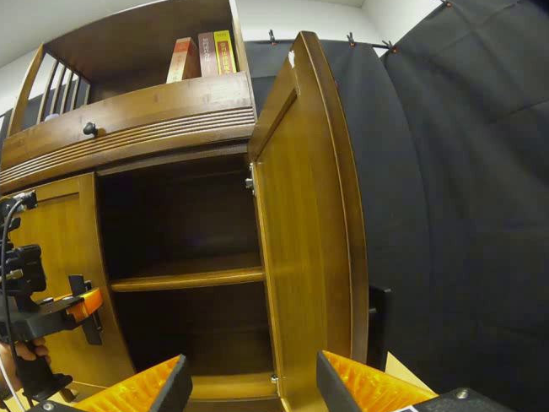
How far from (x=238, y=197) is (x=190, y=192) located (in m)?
0.148

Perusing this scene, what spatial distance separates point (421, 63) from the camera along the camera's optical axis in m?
0.947

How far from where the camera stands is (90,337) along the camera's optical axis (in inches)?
13.50

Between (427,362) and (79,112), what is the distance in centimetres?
157.9

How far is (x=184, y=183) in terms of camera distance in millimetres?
789

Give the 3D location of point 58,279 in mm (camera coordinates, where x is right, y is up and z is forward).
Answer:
(-407, -148, 374)

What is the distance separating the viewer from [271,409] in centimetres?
43.8

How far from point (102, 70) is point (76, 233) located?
79.0 cm

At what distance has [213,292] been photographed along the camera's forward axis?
2.574 ft

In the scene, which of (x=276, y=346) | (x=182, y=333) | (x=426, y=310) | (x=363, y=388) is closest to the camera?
(x=363, y=388)

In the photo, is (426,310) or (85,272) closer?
(85,272)

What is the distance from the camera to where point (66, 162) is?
0.392 metres

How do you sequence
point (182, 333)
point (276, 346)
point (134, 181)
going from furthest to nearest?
point (182, 333) > point (134, 181) > point (276, 346)

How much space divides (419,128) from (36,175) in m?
1.287

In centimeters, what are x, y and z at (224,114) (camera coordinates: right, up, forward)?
(-7.9, 17.5, 42.4)

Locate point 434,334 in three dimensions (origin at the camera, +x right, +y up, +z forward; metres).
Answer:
(0.729, -0.603, 0.906)

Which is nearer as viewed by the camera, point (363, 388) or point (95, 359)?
point (363, 388)

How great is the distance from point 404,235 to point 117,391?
41.92 inches

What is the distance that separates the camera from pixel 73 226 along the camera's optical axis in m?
0.386

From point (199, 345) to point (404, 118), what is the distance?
123.4 cm

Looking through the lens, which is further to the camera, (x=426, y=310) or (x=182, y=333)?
(x=426, y=310)

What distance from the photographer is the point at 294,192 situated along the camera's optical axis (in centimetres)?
20.9

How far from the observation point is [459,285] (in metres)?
0.866
